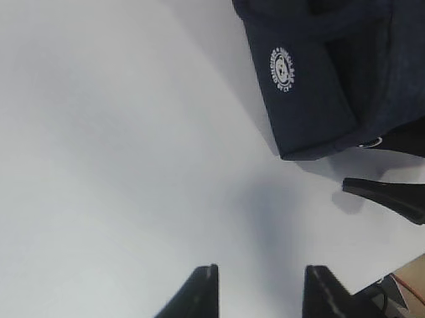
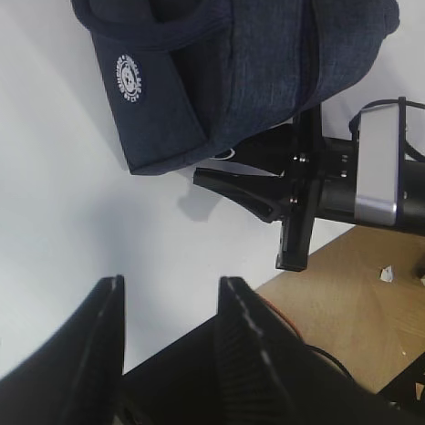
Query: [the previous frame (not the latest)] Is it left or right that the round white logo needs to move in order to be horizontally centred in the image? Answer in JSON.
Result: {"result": "left"}
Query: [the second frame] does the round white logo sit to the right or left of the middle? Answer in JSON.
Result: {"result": "left"}
